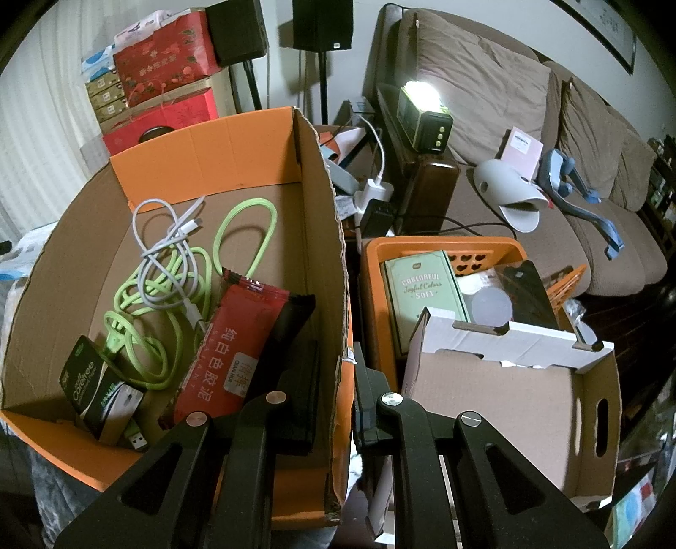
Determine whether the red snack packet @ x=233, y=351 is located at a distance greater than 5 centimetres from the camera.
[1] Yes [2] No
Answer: 1
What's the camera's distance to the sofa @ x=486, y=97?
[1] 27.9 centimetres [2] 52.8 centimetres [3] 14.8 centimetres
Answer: 2
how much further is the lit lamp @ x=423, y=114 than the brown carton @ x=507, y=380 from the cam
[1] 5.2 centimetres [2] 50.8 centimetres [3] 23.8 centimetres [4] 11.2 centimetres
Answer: 4
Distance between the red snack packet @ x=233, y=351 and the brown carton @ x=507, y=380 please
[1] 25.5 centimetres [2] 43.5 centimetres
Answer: 1
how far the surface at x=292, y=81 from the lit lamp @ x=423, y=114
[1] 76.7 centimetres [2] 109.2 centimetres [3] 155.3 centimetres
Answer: 1
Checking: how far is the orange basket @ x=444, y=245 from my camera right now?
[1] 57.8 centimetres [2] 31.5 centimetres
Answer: 2
